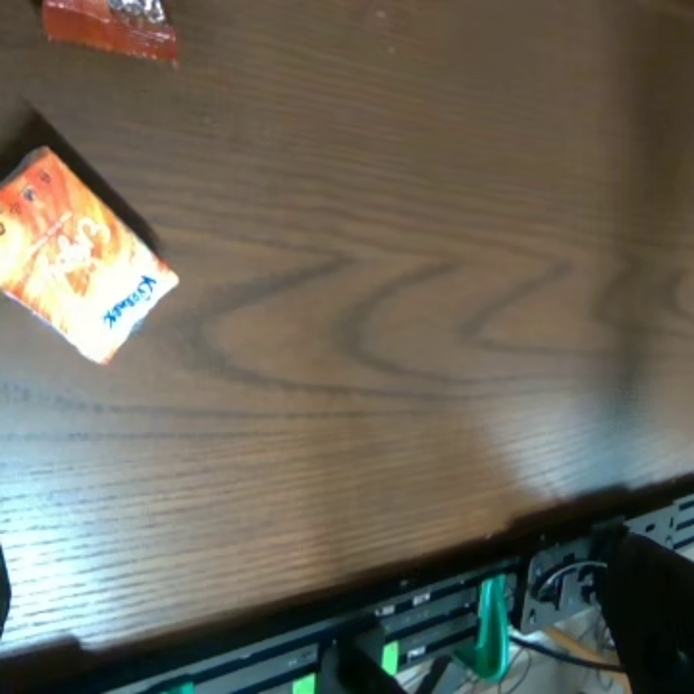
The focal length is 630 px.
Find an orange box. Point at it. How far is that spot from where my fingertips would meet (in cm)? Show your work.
Where the fingertips would meet: pixel (296, 570), depth ≈ 9.5 cm
Orange box: pixel (43, 240), depth ≈ 23.3 cm
Forward = object depth - fingertip depth = 23.3 - 9.5 = 13.8 cm
Right of the fingertips ≈ -9.6 cm
Down from the fingertips ≈ -7.4 cm
Total distance = √(forward² + right² + down²) = √(13.8² + (-9.6)² + (-7.4)²) = 18.4 cm
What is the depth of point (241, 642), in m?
0.34
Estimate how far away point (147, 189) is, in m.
0.28
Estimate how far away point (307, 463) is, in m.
0.36
